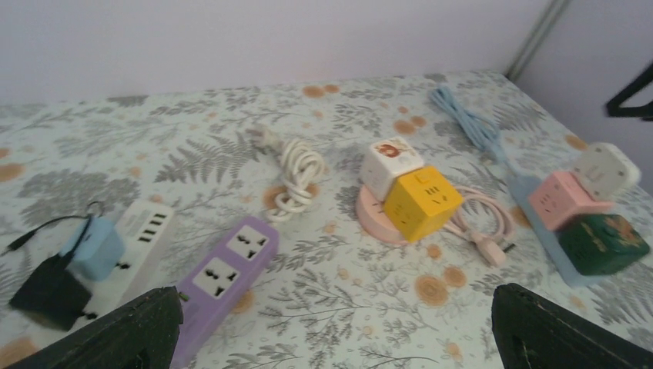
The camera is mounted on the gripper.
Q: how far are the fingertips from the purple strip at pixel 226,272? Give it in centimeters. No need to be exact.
roughly 27cm
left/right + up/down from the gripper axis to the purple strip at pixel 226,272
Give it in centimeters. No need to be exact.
The gripper should go 11cm left and 15cm down.
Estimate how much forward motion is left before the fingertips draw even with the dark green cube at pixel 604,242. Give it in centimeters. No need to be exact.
Close to 25cm.
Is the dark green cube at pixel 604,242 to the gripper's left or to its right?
Confirmed: right.
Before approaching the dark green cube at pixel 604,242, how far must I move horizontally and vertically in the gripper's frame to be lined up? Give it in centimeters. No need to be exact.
It's 31cm right and 15cm down.
